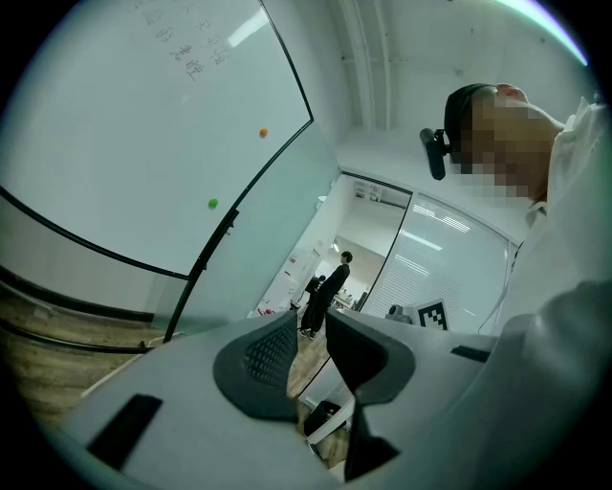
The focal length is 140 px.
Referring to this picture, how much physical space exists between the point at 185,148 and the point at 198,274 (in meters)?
0.450

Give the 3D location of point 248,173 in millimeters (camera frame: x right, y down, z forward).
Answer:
(-220, -257, 502)

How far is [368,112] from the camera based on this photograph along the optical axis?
1.483 meters

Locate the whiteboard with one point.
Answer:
(125,124)

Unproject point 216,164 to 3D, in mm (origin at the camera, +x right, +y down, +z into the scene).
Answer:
(-290, -250, 394)

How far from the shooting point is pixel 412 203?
47.37 inches

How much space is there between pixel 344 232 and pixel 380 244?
71.4 cm

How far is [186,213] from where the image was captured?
1.259 ft

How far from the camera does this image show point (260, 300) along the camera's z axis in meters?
1.637

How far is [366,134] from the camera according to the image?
66.22 inches

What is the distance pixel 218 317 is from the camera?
4.116ft

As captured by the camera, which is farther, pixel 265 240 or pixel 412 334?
pixel 265 240

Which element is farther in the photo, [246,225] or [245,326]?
[246,225]

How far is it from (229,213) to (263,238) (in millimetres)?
856

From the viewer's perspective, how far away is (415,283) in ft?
3.353

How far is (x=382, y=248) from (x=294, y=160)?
2.118 metres

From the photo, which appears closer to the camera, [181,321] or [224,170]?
[224,170]

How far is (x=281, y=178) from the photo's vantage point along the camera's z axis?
1.233 meters
